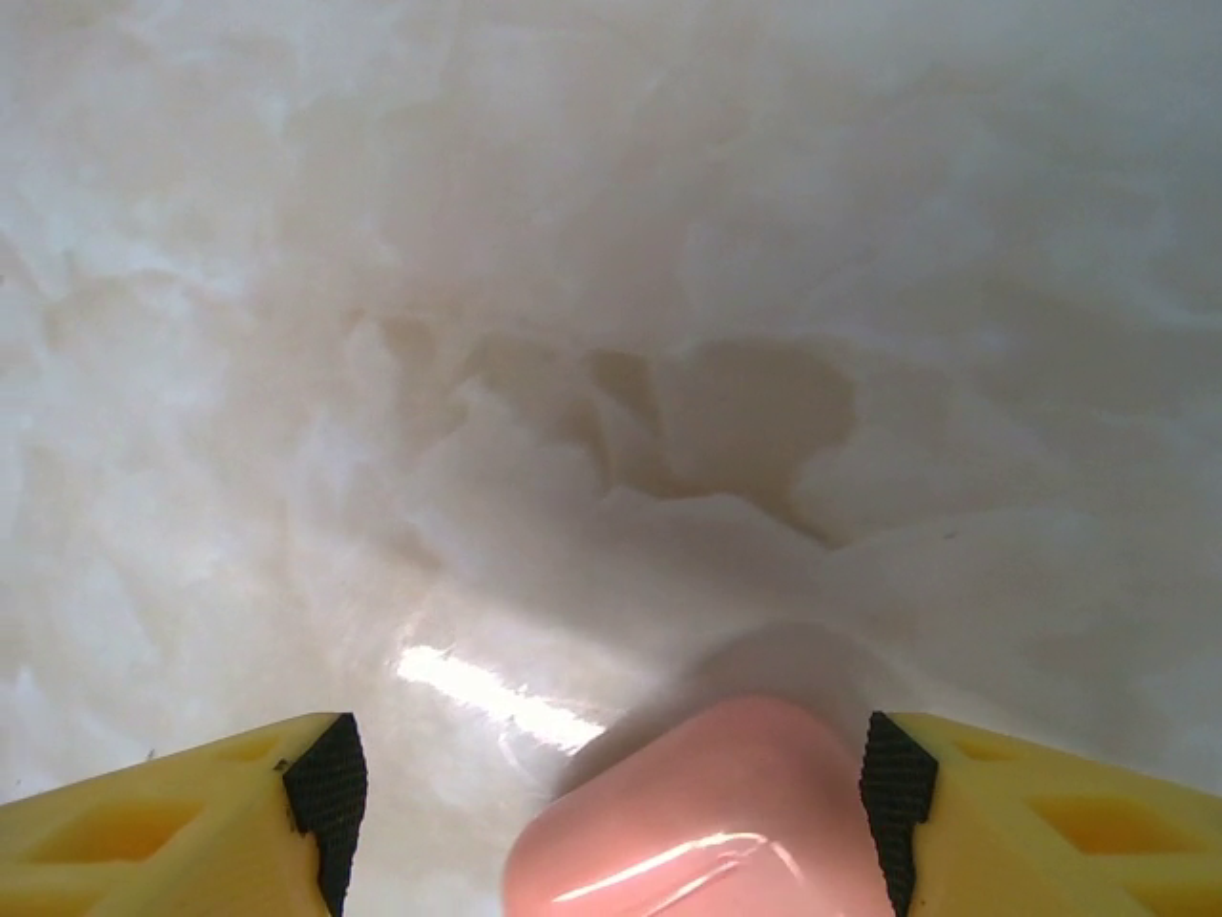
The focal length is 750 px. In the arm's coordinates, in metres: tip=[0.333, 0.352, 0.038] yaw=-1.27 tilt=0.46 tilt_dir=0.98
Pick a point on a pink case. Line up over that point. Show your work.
Pink case: at (695, 812)
Going straight down, the gripper lands at: (665, 672)
Error right in the picture ~ 0.008 m
Error up in the picture ~ -0.015 m
Picture right, in the arm's axes = (cos(yaw), sin(yaw)) = (cos(-1.27), sin(-1.27)) = (0.296, -0.955)
Picture up, in the arm's axes = (-sin(yaw), cos(yaw)) = (0.955, 0.296)
Move = error right * picture right + error up * picture up = 0.008 * (0.296, -0.955) + (-0.015) * (0.955, 0.296) = (-0.012, -0.012) m
New position = tip + move = (0.333, 0.352) + (-0.012, -0.012) = (0.321, 0.340) m
Length of the move = sqrt((-0.012)**2 + (-0.012)**2) = 0.017 m
Lined up already (within 0.02 m)? 0.017 < 0.02, so yes
